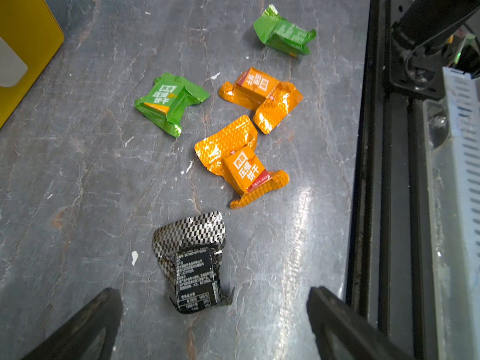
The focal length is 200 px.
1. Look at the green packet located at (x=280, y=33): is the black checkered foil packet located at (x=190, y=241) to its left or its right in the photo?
left
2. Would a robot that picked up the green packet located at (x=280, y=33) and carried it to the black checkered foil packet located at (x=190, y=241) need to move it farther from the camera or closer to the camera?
closer
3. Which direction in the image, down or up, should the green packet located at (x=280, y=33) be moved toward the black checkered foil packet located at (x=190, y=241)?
down
